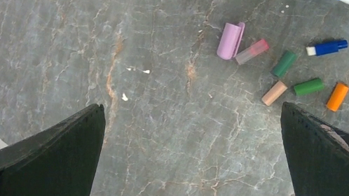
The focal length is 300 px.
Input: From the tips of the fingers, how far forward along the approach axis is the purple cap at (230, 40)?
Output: About 15.9 cm.
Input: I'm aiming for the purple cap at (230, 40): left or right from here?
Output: Right.
